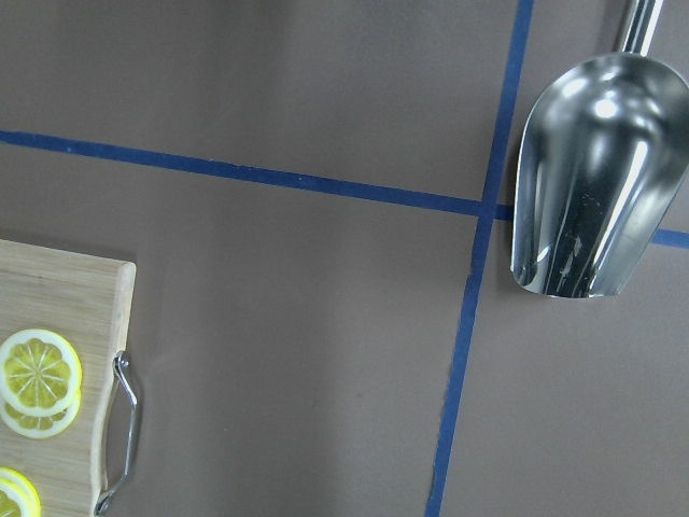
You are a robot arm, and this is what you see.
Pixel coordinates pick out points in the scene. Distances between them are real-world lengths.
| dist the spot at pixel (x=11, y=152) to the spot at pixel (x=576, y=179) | 37.9 cm |
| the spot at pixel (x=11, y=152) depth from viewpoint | 34.7 cm |
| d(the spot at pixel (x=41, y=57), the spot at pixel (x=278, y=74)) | 16.6 cm |
